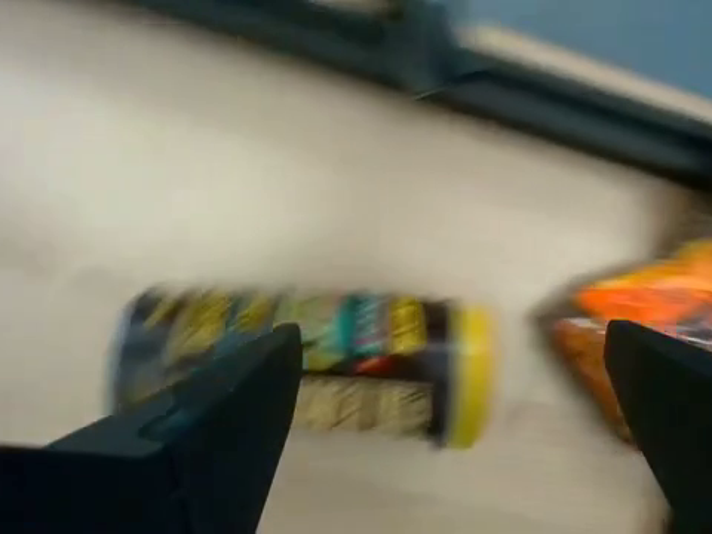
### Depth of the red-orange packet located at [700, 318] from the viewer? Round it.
It's roughly 16 cm from the lens.

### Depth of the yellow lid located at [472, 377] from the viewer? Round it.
It's roughly 16 cm from the lens.

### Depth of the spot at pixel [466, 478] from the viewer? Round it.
It's roughly 19 cm from the lens.

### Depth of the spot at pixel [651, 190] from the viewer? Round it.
It's roughly 19 cm from the lens.

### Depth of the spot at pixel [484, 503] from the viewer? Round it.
It's roughly 19 cm from the lens.

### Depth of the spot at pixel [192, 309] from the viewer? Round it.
It's roughly 18 cm from the lens.

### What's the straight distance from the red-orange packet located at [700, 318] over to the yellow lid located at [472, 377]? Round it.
About 9 cm apart.

